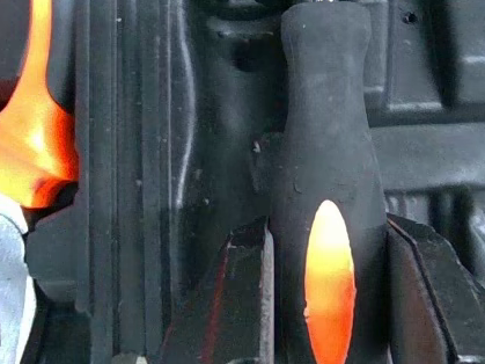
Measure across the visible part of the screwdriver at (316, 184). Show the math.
True size ≈ 1.9 cm
Edges: (273, 185), (379, 184)
Apparent size = sqrt((379 - 273)^2 + (185 - 184)^2) = 106 px
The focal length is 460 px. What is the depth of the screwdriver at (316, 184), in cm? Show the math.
Distance from the camera = focal length * true size / apparent size = 460 * 1.9 / 106 = 8.2 cm
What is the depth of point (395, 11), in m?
0.113
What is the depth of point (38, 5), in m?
0.113
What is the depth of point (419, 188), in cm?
11.3
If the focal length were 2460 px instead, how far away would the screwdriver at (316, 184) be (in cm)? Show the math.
Distance from the camera = focal length * true size / apparent size = 2460 * 1.9 / 106 = 44.1 cm
